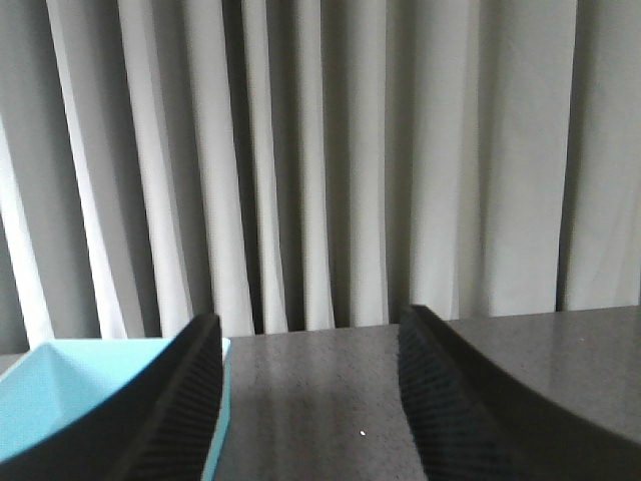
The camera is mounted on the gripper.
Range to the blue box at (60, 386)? 62.3 cm
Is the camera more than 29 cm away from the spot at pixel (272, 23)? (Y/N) Y
